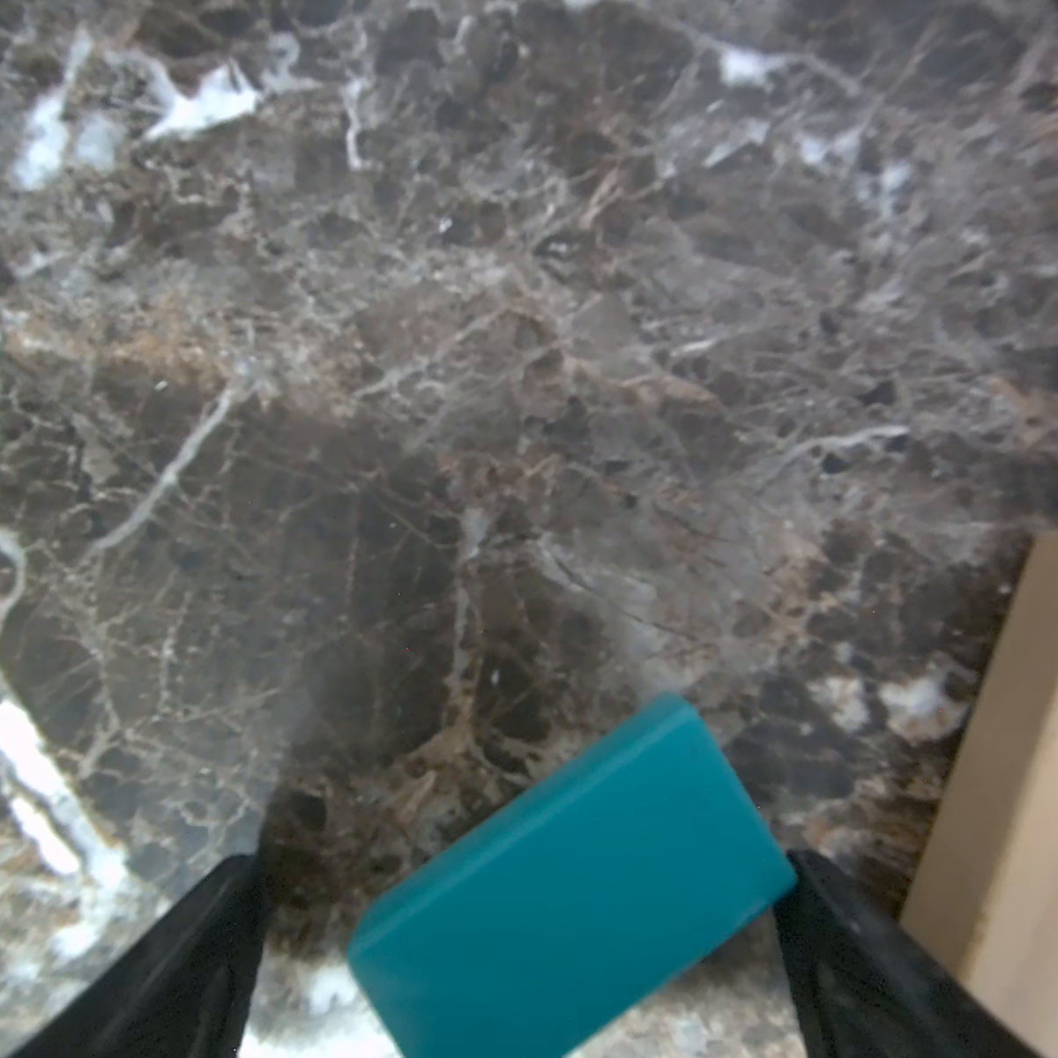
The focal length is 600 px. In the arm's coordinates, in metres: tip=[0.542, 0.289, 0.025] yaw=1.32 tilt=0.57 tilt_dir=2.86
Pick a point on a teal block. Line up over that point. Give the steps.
Teal block: pixel (629, 861)
Going straight down, the gripper lands at: (516, 882)
Error right in the picture ≈ 0.015 m
Error up in the picture ≈ 0.008 m
Picture right, in the arm's axes = (cos(yaw), sin(yaw)) = (cos(1.32), sin(1.32)) = (0.248, 0.969)
Picture up, in the arm's axes = (-sin(yaw), cos(yaw)) = (-0.969, 0.248)
Move = error right × picture right + error up × picture up = 0.015 × (0.248, 0.969) + 0.008 × (-0.969, 0.248) = (-0.004, 0.017) m
Target = tip + move = (0.542, 0.289) + (-0.004, 0.017) = (0.538, 0.306) m
Distance to move = √((-0.004)² + 0.017²) = 0.017 m
Lined up already (within 0.02 m)? 0.017 < 0.02, so yes
